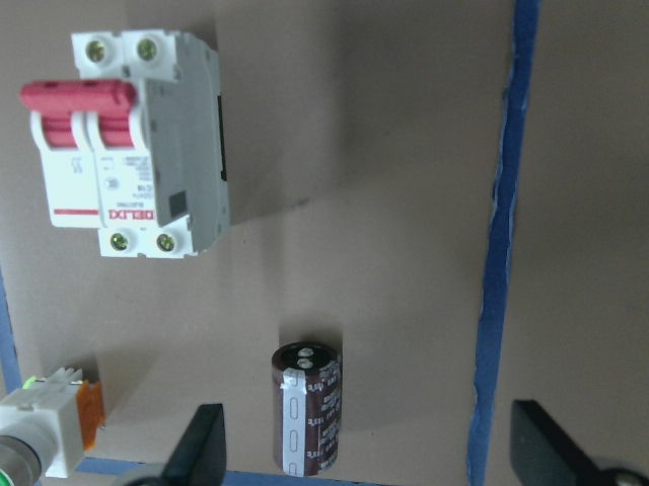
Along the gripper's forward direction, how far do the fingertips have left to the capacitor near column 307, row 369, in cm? 3.8cm.
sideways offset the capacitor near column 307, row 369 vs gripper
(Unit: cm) Left by 2.1cm.
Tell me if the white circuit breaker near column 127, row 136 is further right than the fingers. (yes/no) No.
